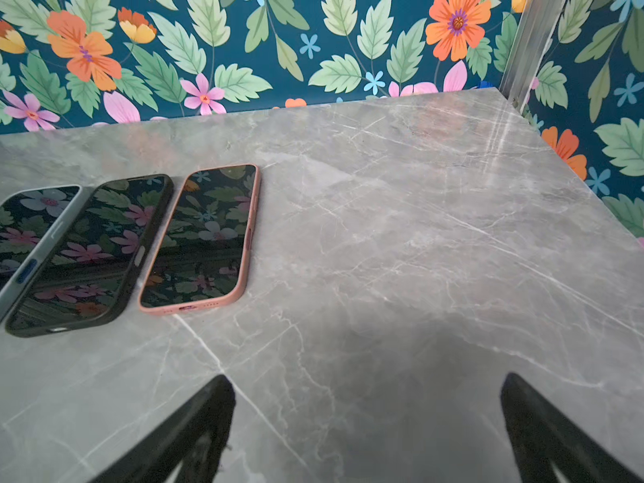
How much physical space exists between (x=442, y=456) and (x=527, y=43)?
0.452m

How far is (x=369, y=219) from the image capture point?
240 mm

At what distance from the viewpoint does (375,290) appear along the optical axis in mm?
197

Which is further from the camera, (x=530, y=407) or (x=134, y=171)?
(x=134, y=171)

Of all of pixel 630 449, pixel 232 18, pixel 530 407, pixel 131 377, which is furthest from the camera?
pixel 232 18

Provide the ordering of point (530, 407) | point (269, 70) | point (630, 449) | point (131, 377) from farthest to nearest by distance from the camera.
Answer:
point (269, 70) → point (131, 377) → point (630, 449) → point (530, 407)

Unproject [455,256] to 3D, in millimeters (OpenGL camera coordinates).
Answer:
(108, -11, -202)

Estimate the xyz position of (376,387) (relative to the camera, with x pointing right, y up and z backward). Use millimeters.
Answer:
(34, -81, -160)

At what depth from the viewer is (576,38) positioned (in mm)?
277

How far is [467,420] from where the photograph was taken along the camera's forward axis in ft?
0.460

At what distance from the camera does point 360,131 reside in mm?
334

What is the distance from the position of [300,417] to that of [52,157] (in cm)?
43.8

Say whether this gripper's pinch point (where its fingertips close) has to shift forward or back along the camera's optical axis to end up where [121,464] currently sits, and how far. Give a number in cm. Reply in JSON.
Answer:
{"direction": "back", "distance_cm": 2.7}

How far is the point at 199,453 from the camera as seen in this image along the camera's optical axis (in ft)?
0.289

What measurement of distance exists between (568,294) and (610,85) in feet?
0.847

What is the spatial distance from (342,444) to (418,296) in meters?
0.097

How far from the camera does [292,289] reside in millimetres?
210

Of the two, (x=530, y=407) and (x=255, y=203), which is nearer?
(x=530, y=407)

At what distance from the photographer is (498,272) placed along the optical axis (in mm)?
187

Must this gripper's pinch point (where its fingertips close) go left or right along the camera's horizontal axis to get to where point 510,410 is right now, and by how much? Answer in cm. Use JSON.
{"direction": "right", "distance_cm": 4.7}

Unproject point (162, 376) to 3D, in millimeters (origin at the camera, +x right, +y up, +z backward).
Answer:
(-97, -79, -189)

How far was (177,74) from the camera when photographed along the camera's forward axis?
381mm

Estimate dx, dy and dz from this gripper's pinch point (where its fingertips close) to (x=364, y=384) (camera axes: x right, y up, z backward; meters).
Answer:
(0.013, -0.033, -0.067)

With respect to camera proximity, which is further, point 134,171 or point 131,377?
point 134,171

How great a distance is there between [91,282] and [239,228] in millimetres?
111

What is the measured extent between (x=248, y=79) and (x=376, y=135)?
0.629ft

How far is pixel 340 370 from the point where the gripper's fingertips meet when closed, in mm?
80
